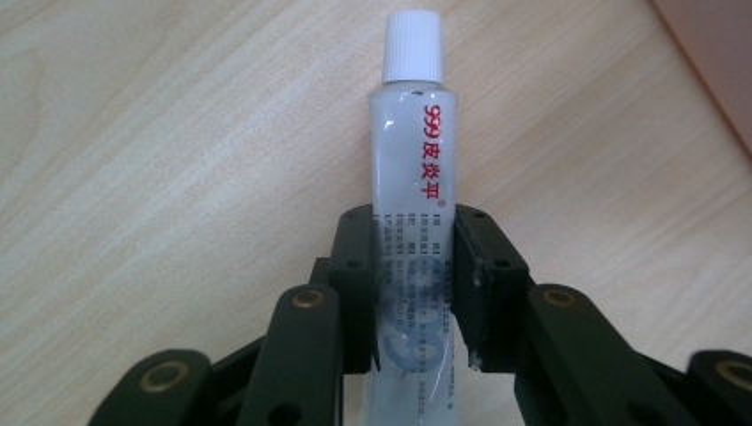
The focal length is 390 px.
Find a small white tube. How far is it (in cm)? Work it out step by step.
Position in the image: (414, 105)
Edge pixels: (375, 218), (453, 218)
Size in the image = 453 - 375 = 78 px
Physical size ≈ 1.9 cm
Depth = focal length × physical size / size in the image = 390 × 1.9 / 78 = 9.5 cm
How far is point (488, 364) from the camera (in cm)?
7.9
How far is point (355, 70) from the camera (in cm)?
11.9
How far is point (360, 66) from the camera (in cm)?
11.9
